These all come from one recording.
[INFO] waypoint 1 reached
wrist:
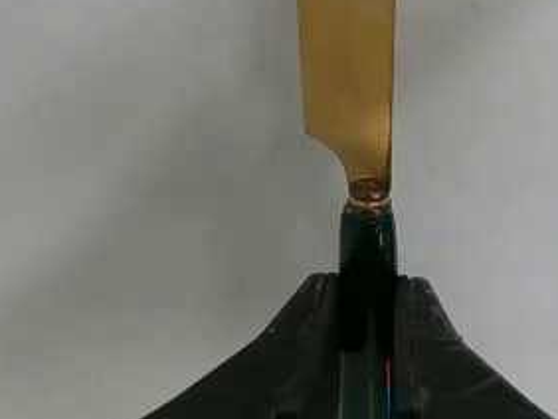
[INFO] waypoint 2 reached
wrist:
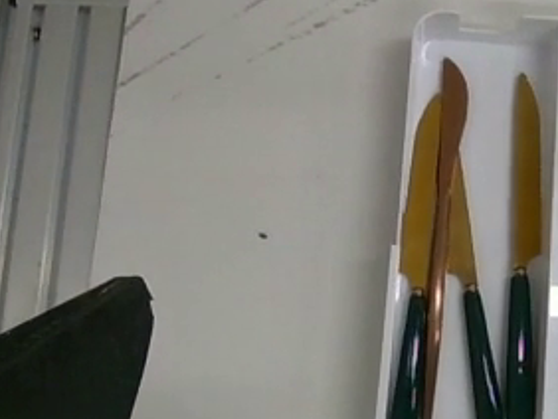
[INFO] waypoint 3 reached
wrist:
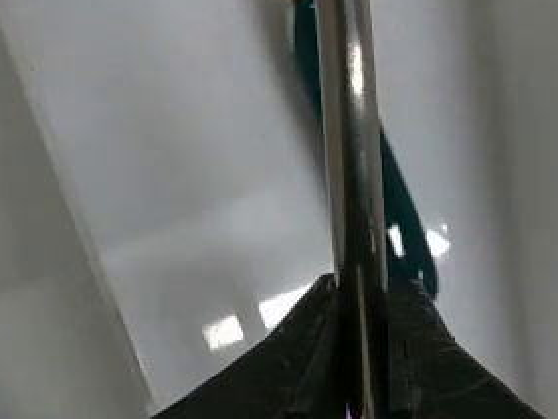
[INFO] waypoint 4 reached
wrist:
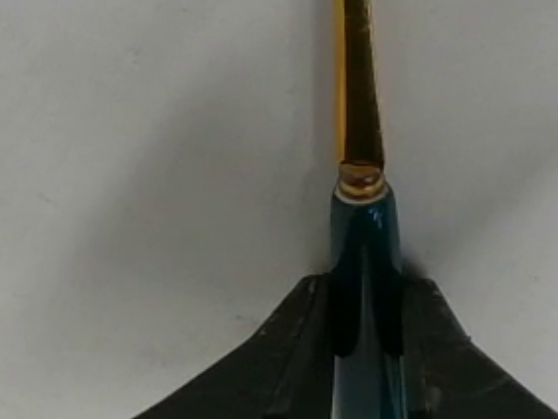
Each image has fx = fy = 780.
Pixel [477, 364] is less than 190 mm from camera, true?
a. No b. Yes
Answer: b
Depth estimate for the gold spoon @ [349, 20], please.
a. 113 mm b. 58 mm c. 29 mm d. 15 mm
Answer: a
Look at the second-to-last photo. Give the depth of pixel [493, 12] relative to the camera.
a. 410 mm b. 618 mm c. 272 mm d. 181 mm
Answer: d
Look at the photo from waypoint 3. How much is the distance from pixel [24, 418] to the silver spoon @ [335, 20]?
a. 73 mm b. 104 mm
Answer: b
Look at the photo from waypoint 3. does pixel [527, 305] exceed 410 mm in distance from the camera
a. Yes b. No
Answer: b
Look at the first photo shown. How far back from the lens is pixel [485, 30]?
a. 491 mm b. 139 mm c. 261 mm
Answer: b
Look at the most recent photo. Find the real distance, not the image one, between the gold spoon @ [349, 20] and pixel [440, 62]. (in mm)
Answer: 15 mm
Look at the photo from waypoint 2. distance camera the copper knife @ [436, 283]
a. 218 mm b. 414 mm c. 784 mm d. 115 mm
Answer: b
